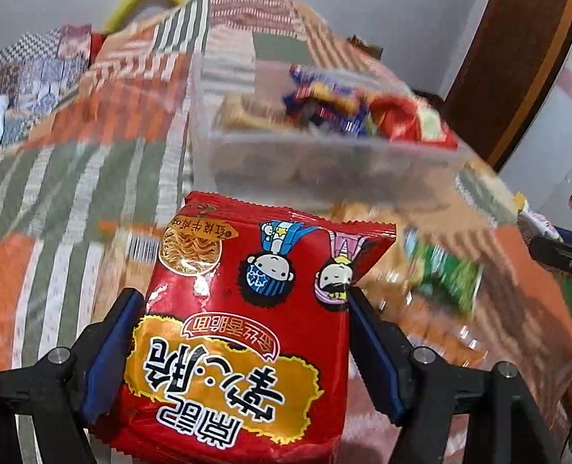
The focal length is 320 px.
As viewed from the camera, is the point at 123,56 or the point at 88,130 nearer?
the point at 88,130

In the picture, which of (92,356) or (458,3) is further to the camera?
(458,3)

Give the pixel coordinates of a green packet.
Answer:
(447, 274)

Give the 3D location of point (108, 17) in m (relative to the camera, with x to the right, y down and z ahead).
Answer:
(-0.824, -1.039, 1.069)

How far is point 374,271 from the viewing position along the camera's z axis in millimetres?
182

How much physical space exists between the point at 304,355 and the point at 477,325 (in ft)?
0.611

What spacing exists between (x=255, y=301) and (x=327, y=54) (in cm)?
57.2

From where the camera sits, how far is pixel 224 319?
0.094 metres

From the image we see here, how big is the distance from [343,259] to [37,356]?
0.176 m

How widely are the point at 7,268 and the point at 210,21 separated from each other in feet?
1.847

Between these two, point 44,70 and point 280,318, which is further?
point 44,70

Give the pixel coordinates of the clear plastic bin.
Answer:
(323, 156)

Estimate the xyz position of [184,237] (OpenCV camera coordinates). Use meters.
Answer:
(-0.038, 0.002, 0.113)

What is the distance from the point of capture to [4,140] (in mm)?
416

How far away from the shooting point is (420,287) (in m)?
0.216

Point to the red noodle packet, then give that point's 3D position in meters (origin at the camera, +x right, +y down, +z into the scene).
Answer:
[242, 340], at (-0.012, 0.033, 0.090)

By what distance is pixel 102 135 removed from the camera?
264 mm

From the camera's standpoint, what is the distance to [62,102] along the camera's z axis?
1.303ft

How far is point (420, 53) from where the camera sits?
183.8cm

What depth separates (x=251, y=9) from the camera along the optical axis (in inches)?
21.22
